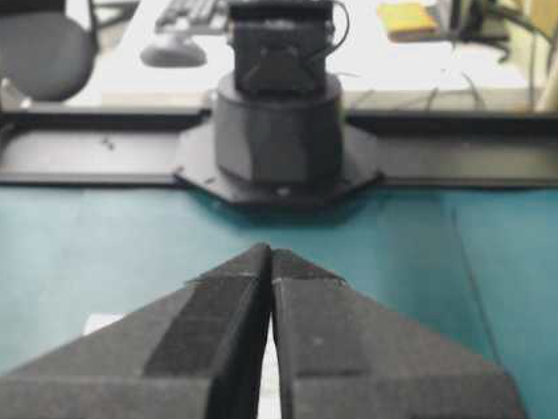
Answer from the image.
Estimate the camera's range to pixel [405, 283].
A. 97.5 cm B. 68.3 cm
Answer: B
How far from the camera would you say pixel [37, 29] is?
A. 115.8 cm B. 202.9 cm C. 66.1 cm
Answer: B
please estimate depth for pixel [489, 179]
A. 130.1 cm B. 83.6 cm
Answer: B
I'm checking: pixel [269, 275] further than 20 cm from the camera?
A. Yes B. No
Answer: B
